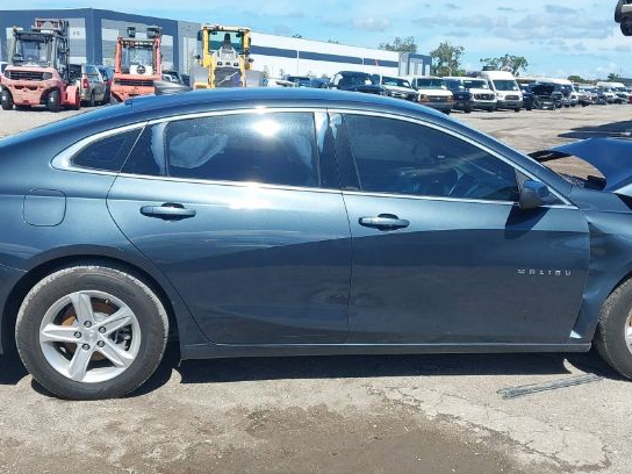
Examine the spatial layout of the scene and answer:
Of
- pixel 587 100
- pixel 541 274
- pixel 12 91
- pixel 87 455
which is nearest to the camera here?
pixel 87 455

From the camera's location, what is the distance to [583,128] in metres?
31.3

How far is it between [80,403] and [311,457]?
4.34 feet

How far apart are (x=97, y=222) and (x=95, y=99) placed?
2960 centimetres

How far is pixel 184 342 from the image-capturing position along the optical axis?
4.08 metres

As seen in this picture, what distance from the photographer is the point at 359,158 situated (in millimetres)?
4180

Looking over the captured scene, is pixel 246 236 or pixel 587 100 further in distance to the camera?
pixel 587 100

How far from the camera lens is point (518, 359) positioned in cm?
484

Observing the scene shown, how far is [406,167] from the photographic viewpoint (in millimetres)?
4229

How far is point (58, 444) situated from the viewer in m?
3.62

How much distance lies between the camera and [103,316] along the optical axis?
3.98 metres

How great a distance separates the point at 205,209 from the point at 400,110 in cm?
123

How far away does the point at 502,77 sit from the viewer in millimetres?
47061

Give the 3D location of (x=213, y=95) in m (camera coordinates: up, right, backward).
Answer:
(0.79, -0.58, -4.35)

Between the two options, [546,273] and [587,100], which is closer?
[546,273]

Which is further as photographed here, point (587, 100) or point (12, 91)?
point (587, 100)

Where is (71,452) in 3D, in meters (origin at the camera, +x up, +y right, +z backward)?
(-1.00, -1.14, -3.55)

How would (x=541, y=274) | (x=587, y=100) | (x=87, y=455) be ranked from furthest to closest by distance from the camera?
(x=587, y=100), (x=541, y=274), (x=87, y=455)

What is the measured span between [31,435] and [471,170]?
8.73ft

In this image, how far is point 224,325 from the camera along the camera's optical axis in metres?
4.06

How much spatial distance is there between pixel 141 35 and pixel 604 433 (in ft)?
95.2

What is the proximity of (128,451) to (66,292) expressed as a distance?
35.2 inches

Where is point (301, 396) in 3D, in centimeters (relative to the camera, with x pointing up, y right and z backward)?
(-88, -8, -419)
